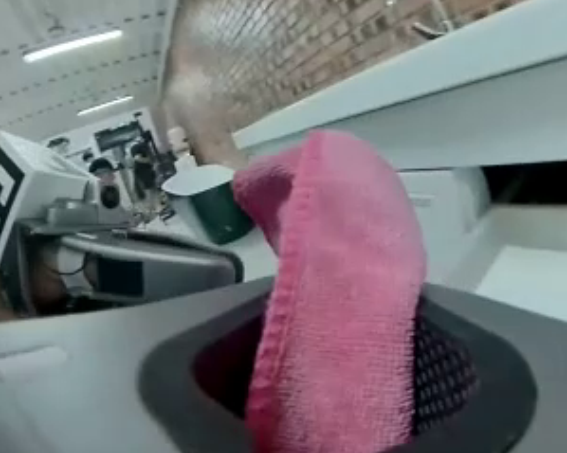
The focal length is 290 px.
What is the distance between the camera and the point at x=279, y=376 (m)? 0.07 metres
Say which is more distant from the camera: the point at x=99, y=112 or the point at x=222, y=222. the point at x=99, y=112
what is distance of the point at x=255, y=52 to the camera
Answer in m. 1.49 metres
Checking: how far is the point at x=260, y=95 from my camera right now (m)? 1.68 metres
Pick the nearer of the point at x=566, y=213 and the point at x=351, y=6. the point at x=566, y=213
